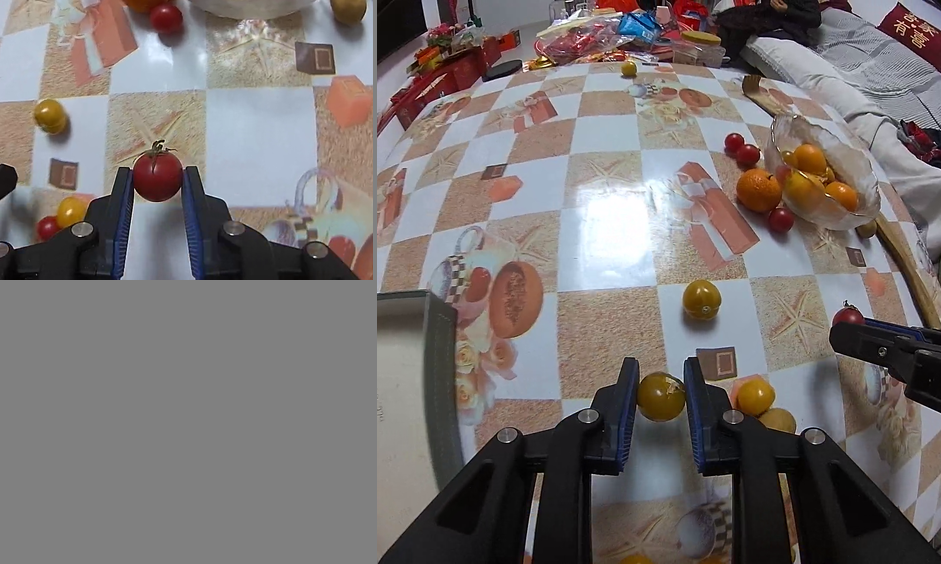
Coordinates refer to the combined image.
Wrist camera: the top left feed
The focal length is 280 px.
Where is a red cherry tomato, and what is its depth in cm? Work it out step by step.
Location: (166, 17)
Edge pixels: (162, 4), (171, 36)
Span in the image = √((171 − 162)² + (36 − 4)²) = 33 px
True span ≈ 2.1 cm
Depth = focal length × true span ÷ span in the image = 280 × 2.1 ÷ 33 = 17.8 cm
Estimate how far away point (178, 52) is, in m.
0.17
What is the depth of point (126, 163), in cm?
16.6
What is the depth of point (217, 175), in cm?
14.7
